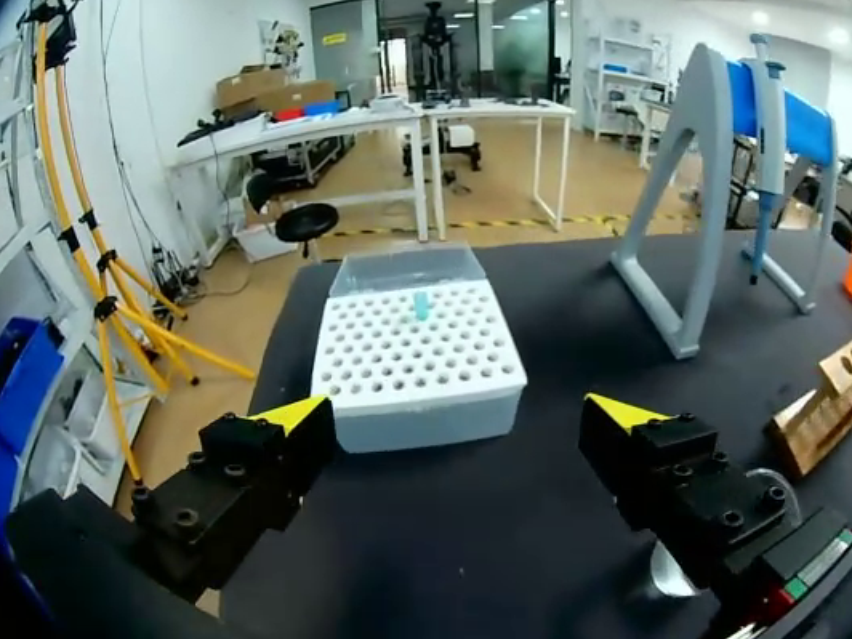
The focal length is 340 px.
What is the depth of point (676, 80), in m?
3.557
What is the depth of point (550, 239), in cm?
194.8
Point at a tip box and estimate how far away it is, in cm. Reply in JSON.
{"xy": [413, 356], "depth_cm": 21.1}
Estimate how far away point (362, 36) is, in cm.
438.3
